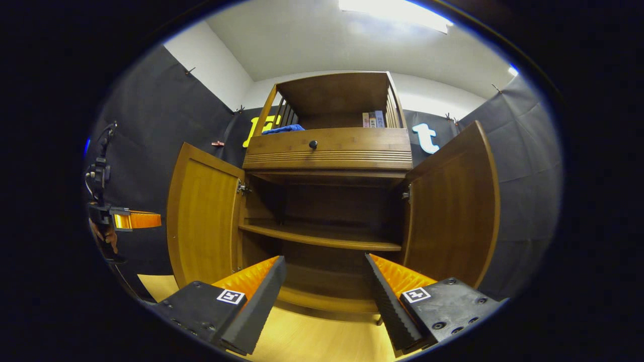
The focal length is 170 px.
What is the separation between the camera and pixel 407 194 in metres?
0.380

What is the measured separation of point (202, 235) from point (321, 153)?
0.453 m

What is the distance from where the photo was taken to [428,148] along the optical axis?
0.914 meters

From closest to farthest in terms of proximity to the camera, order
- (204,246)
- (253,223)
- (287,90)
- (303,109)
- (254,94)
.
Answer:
(204,246)
(253,223)
(287,90)
(303,109)
(254,94)

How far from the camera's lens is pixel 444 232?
0.198m

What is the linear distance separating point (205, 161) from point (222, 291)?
45.7 cm

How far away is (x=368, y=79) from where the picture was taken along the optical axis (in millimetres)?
609

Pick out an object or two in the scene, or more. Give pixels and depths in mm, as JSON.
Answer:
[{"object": "blue cloth", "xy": [283, 129], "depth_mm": 594}, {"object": "wooden shoe cabinet", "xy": [327, 151], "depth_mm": 475}]

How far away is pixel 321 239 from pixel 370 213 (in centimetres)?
36.8

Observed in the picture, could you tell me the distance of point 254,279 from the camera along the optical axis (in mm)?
93

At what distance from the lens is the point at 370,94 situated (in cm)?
71.7

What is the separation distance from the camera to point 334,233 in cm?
58.9

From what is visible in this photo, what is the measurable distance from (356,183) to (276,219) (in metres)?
0.441

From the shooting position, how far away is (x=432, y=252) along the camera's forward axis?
0.220 meters

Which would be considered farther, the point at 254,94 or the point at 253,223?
the point at 254,94

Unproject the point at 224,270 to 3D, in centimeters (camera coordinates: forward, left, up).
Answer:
(38.6, 32.5, -32.1)

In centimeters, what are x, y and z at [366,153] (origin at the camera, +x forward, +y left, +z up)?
(43.7, -12.3, 10.2)

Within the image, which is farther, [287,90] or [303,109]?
[303,109]
